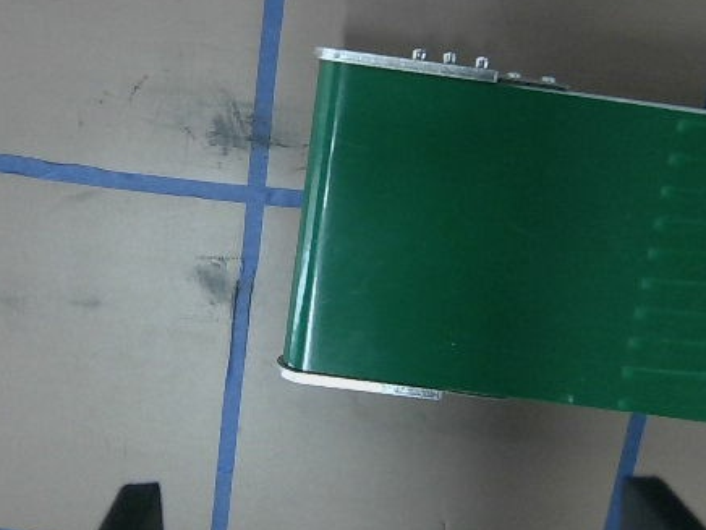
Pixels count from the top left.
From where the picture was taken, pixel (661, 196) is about 35.2 centimetres away.
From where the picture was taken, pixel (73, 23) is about 39.3 centimetres away.
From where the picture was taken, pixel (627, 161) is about 34.8 centimetres away.
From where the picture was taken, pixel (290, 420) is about 45.6 centimetres away.
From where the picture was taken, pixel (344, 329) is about 36.3 centimetres away.
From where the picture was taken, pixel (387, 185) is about 34.9 centimetres away.
